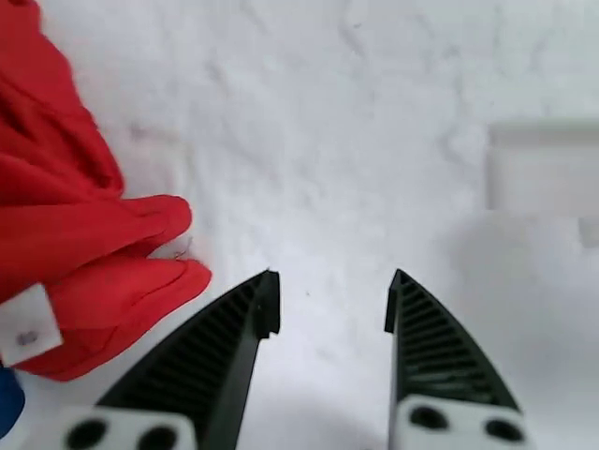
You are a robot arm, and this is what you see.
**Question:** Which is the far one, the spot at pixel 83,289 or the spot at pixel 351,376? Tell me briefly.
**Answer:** My answer is the spot at pixel 351,376.

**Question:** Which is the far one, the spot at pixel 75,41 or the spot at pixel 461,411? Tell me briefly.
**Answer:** My answer is the spot at pixel 75,41.

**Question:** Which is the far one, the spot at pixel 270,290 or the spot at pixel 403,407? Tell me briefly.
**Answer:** My answer is the spot at pixel 270,290.

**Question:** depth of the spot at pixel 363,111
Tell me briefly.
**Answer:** Around 177 mm.

